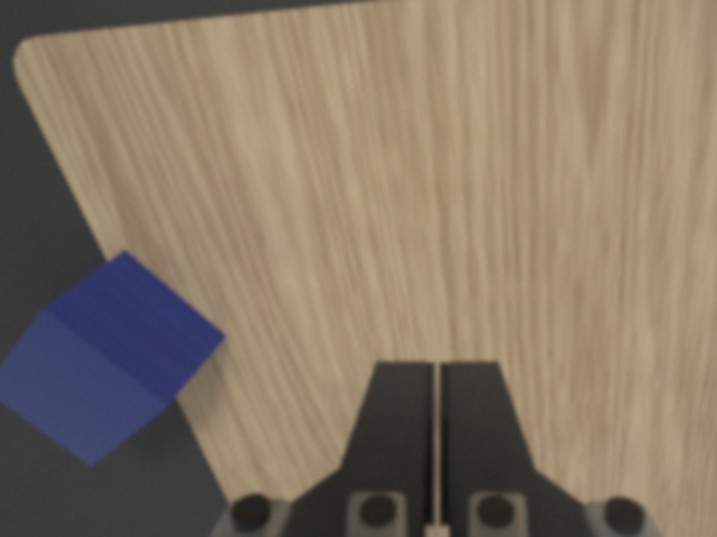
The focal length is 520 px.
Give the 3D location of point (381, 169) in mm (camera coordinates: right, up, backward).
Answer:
(6, 23, -117)

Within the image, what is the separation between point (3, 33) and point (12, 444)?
19.8 cm

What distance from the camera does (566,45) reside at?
88 mm

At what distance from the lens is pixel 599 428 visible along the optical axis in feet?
0.451

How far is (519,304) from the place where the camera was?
12.4 cm

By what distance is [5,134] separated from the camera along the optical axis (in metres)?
0.154

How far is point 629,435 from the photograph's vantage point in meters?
0.135

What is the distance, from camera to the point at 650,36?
0.082 meters

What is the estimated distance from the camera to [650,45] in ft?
0.273

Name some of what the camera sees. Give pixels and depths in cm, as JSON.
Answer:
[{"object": "block", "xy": [106, 358], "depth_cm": 14.5}]

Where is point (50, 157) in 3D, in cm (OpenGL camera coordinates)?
(-8.1, 3.1, -15.3)

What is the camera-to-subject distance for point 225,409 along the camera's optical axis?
0.192 metres
